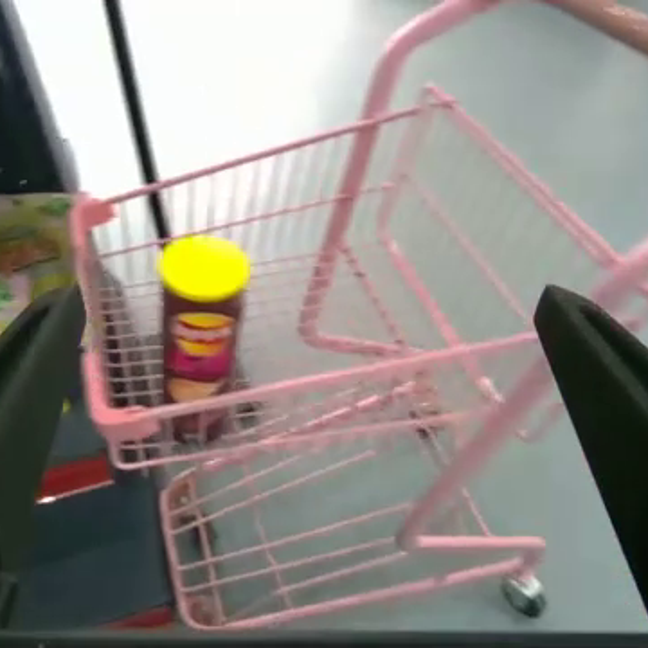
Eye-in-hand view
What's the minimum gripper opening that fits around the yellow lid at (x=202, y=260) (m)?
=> 0.069 metres.
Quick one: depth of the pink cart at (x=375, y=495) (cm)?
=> 117.7 centimetres.
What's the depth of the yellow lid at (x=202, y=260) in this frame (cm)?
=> 46.7 centimetres.
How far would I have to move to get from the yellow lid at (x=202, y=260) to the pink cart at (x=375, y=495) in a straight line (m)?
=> 0.852 metres.
